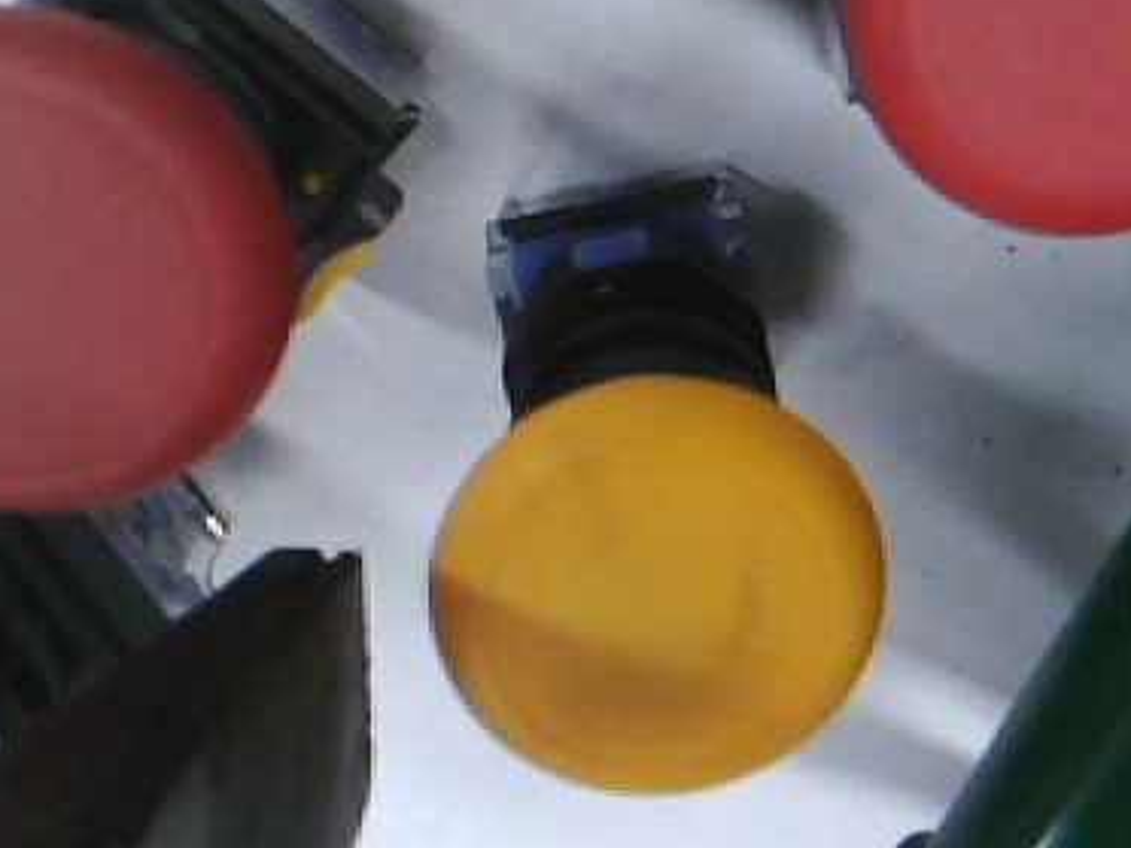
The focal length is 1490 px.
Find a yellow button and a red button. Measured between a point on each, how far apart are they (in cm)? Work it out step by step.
Yellow button: at (661, 563), depth: about 12.2 cm
Red button: at (38, 259), depth: about 10.7 cm
Difference in the image plane: about 5.0 cm
Depth difference = 12.2 - 10.7 = 1.5 cm
Total distance = sqrt(difference in the image plane^2 + depth difference^2) = sqrt(5.0^2 + 1.5^2) = 5.2 cm
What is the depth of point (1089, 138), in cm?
11.3
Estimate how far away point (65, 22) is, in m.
0.105
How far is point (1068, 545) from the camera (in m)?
0.211
